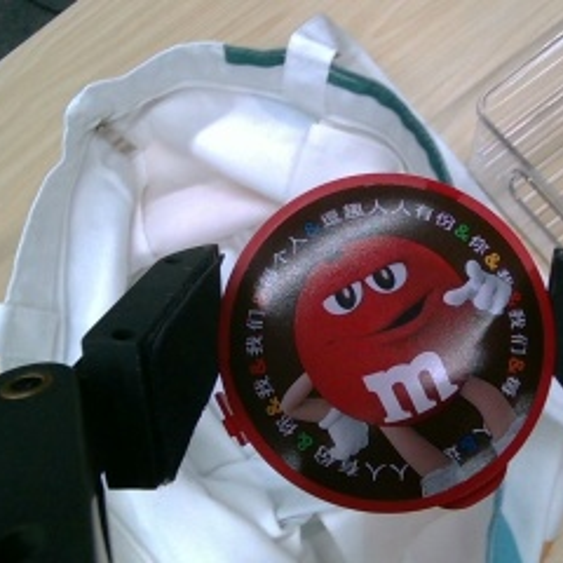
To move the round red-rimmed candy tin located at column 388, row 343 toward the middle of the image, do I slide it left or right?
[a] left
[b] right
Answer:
a
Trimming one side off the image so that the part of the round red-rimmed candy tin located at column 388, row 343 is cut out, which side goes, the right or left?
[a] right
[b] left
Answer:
a
